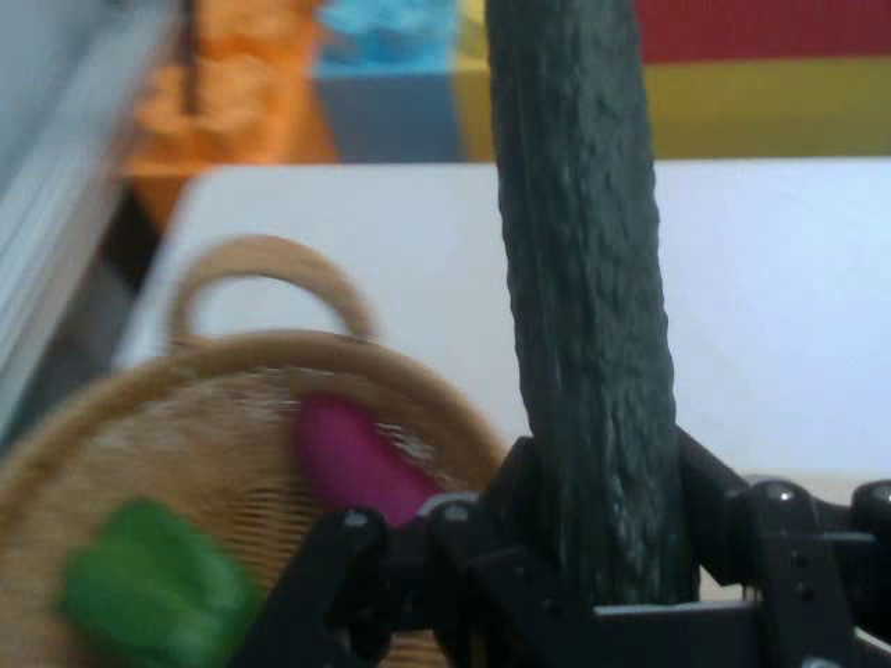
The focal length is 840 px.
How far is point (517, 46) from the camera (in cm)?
15.5
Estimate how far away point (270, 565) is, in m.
0.41
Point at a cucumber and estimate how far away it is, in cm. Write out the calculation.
Pixel: (585, 279)
Edge pixels: (512, 308), (661, 293)
Size in pixels = √((661 − 512)² + (308 − 293)²) = 150 px
Physical size ≈ 2.8 cm
Depth = focal length × physical size / size in pixels = 840 × 2.8 / 150 = 15.7 cm
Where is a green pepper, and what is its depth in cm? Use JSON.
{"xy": [153, 585], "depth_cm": 35.0}
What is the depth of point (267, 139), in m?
0.82
